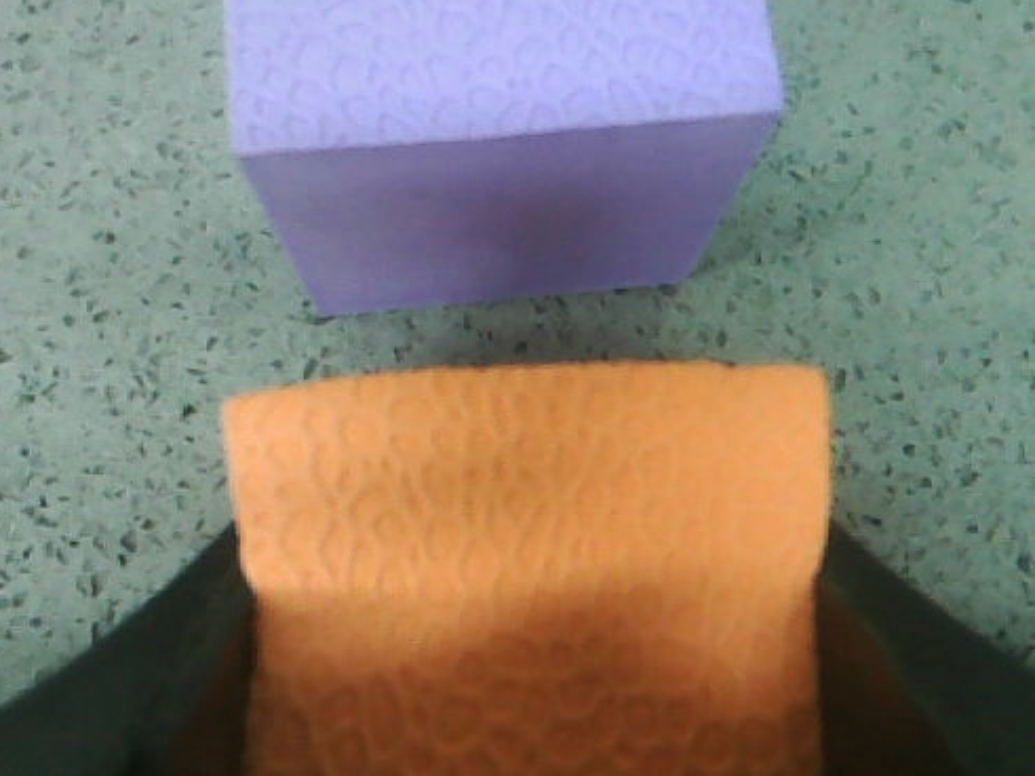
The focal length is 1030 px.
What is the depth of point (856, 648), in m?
0.088
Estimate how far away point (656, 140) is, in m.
0.116
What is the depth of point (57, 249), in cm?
16.6
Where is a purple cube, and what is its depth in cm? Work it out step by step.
Location: (506, 79)
Edge pixels: (229, 96), (779, 71)
Apparent size = √((779 − 229)² + (96 − 71)²) = 551 px
True size ≈ 5.9 cm
Distance = focal length × true size / apparent size = 1030 × 5.9 / 551 = 11.0 cm
